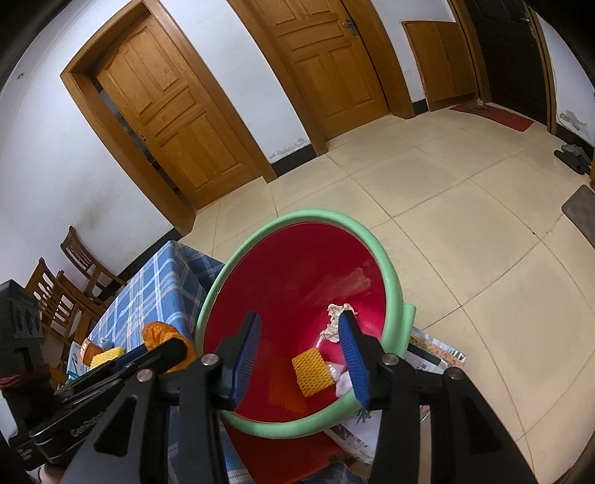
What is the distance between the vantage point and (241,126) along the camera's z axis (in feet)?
4.561

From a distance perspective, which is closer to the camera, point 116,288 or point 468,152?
point 468,152

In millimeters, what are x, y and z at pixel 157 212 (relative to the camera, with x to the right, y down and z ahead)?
(-1207, -400, 1661)

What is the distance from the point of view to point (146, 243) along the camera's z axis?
182.4 centimetres

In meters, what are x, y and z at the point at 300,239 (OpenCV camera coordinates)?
(0.003, -0.025, 0.300)

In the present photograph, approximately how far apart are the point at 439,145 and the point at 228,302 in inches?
59.53

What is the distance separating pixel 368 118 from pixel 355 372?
219.7cm

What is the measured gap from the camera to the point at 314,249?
0.310 metres

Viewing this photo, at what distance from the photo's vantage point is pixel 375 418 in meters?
0.291

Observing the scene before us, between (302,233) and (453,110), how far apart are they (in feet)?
7.186

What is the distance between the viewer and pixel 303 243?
1.000 feet

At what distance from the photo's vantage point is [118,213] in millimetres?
1535

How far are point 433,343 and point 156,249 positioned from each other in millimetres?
2235

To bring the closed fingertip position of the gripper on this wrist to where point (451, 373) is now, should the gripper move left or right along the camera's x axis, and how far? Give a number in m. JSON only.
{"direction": "right", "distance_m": 0.059}

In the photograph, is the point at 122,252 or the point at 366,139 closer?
the point at 366,139

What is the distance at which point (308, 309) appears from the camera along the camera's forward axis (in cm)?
42.0

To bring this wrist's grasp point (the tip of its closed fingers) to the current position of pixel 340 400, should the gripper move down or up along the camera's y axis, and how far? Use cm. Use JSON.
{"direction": "down", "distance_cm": 6.8}

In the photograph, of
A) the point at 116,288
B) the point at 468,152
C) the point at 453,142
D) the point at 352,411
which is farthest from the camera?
the point at 116,288

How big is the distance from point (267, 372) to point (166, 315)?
0.601 feet

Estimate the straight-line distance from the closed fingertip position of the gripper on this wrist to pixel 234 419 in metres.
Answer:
0.121

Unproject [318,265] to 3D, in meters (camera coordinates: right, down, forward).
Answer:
(0.030, 0.010, 0.339)

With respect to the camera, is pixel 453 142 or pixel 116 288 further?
pixel 116 288

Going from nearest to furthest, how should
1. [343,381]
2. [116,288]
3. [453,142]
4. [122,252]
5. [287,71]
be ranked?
[343,381] < [453,142] < [287,71] < [122,252] < [116,288]

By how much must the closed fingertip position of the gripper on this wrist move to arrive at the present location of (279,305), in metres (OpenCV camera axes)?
(-0.033, 0.041, 0.248)

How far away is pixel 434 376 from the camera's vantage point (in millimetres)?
68

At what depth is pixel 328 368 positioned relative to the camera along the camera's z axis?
0.360 metres

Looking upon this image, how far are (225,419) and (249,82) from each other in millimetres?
1691
